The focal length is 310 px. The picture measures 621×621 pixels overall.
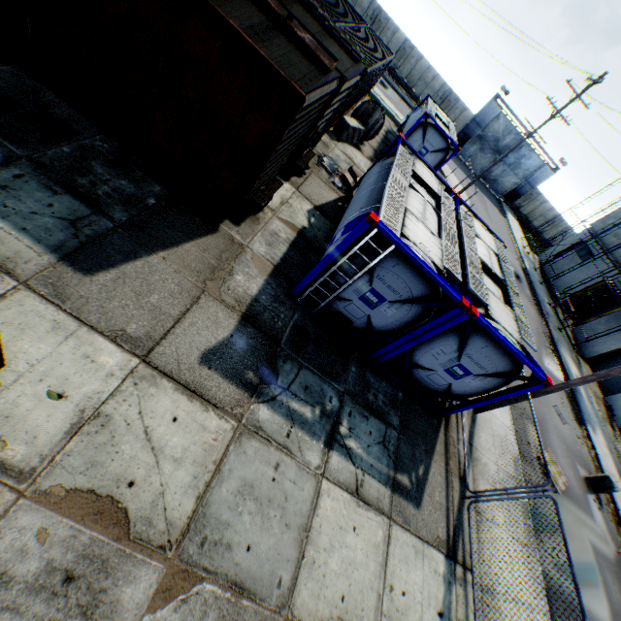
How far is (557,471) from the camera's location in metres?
12.1

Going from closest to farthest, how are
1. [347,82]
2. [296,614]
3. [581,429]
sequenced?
[296,614] → [347,82] → [581,429]

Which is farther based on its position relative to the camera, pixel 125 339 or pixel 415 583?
pixel 415 583

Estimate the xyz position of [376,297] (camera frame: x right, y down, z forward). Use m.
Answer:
(1.54, -0.30, 7.21)

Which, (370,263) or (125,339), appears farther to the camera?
(370,263)

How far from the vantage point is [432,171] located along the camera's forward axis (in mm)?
11203

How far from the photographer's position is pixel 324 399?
7.05 meters

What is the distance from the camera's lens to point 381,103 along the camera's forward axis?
84.8 feet

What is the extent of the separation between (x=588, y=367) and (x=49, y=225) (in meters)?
31.6

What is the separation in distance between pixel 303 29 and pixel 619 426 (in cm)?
2671

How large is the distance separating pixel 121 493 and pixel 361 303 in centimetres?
565

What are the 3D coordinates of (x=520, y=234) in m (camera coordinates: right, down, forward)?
(23.76, -8.62, 35.12)

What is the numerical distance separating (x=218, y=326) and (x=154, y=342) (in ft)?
4.16

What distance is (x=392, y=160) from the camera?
10484mm

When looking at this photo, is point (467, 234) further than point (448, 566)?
Yes

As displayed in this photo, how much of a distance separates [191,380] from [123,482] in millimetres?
1726

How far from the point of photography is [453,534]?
24.1ft

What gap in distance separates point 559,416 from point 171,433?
18.4 metres

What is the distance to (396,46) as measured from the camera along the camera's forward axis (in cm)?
3341

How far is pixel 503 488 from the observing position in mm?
7469

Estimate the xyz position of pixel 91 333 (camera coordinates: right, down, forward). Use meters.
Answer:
(-3.48, 0.36, 4.94)

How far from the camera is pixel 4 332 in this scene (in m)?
4.31

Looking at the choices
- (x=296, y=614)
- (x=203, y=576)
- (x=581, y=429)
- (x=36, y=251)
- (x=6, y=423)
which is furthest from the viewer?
(x=581, y=429)
